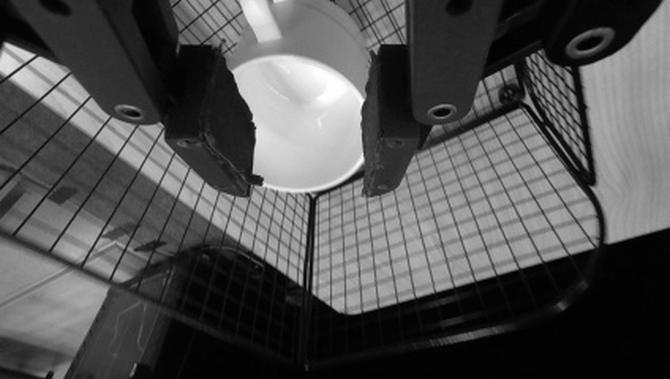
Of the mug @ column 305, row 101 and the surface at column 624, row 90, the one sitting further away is the surface at column 624, row 90.
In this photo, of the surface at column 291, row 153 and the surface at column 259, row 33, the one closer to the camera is the surface at column 259, row 33.
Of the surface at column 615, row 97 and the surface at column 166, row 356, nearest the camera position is the surface at column 615, row 97.
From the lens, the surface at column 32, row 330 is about 200.0 centimeters away.
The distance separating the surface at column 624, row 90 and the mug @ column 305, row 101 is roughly 24.4 centimeters.
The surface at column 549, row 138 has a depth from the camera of 23.4 centimeters.
